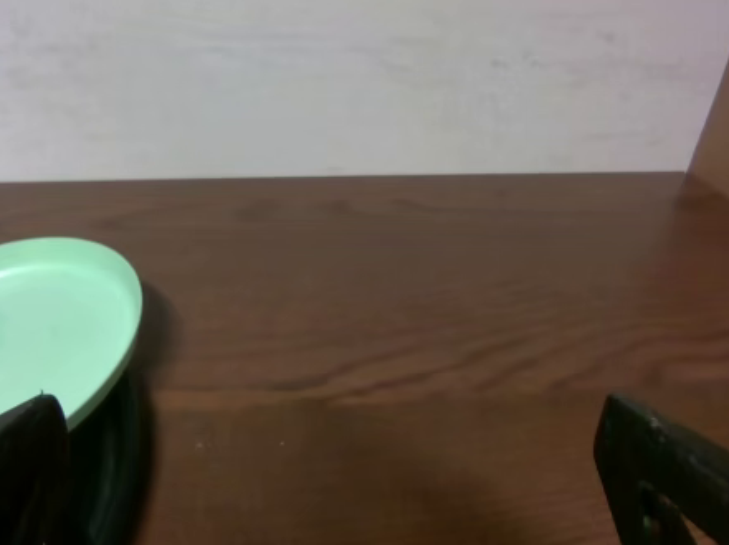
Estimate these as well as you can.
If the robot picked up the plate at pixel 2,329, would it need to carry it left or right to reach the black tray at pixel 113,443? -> right
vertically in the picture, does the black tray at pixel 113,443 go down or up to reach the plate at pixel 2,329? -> up
